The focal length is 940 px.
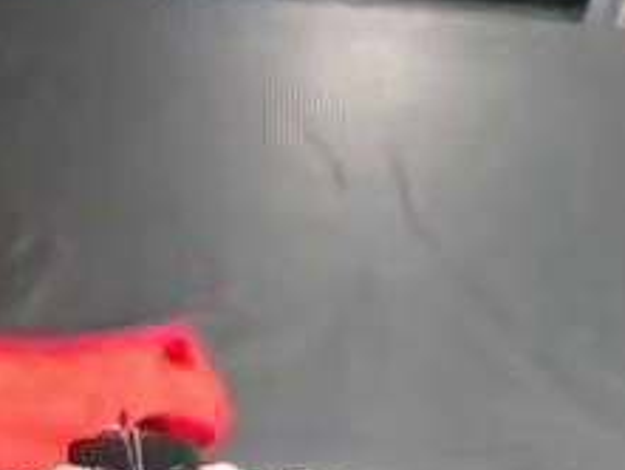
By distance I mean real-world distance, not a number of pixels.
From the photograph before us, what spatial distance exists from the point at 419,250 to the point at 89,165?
0.476 ft

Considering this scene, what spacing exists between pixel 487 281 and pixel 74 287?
0.524 feet

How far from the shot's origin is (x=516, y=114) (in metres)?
0.486

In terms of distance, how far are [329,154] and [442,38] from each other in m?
0.137

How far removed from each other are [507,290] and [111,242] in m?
0.154

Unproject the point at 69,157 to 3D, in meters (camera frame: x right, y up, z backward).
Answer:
(-0.110, 0.035, -0.411)

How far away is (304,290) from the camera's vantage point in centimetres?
36.5

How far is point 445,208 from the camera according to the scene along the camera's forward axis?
16.48 inches

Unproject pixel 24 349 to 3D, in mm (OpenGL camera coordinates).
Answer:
(-102, -41, -318)

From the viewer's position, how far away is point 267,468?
299 mm

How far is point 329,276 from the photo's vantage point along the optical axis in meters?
0.375

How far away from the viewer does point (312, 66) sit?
0.501 meters

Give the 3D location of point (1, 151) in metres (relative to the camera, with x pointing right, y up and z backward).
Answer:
(-0.141, 0.038, -0.408)

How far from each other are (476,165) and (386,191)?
1.89 inches

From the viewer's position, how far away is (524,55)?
534 millimetres

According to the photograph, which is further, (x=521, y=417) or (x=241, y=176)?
(x=241, y=176)

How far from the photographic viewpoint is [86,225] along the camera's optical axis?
14.79 inches

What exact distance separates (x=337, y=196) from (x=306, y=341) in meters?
0.090

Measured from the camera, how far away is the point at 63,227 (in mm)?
372
